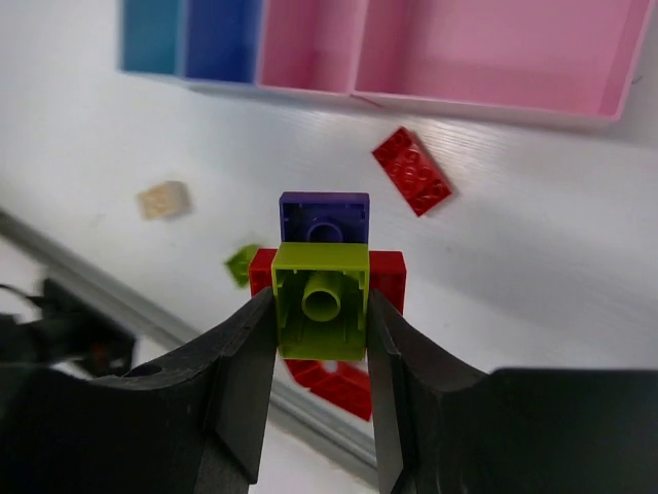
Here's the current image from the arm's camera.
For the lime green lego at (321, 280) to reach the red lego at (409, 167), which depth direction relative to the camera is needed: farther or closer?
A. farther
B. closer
A
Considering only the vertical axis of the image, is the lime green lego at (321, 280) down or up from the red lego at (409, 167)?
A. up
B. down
B
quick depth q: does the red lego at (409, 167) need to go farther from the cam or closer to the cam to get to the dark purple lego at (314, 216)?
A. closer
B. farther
A
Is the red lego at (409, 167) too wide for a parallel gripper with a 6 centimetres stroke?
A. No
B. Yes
A
